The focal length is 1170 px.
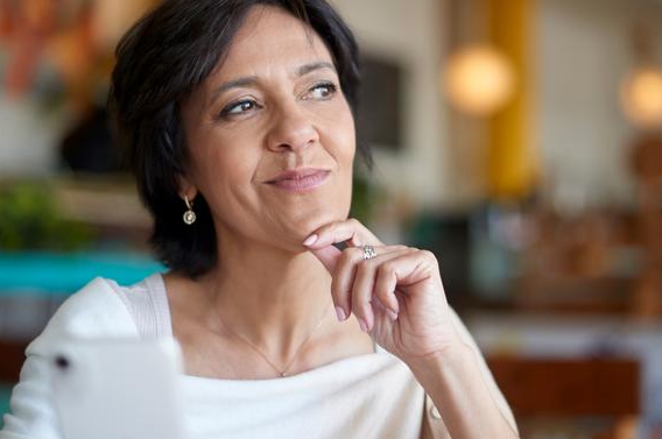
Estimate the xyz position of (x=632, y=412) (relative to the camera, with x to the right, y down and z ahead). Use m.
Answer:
(0.54, 0.35, 2.10)

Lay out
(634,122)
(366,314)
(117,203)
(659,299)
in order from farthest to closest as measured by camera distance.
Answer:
(634,122)
(117,203)
(659,299)
(366,314)

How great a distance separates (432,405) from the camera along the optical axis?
1.51 meters

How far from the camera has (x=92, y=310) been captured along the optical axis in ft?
4.89

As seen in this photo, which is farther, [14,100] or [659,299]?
[14,100]

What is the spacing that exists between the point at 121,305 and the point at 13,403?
0.20m

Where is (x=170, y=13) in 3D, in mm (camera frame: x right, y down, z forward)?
(-214, -275, 1554)

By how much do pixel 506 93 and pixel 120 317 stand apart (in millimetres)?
10140

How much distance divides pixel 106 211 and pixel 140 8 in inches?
83.1

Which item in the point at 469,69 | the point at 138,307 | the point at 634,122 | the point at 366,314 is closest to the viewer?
the point at 366,314

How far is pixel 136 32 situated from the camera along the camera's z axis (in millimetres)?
1589

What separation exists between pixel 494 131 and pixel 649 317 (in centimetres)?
658

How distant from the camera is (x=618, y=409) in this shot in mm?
2105

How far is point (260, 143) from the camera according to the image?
4.99 ft

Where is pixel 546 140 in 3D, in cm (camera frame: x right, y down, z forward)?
(254, -94, 1373)

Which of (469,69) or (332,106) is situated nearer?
(332,106)

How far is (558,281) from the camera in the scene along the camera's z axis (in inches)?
225

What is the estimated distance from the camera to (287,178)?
150cm

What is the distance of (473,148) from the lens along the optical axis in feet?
40.1

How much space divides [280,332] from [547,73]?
12.6 metres

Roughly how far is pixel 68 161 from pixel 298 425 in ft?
17.6

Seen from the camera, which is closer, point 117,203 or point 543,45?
point 117,203

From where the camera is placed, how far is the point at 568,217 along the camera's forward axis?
6.61 metres
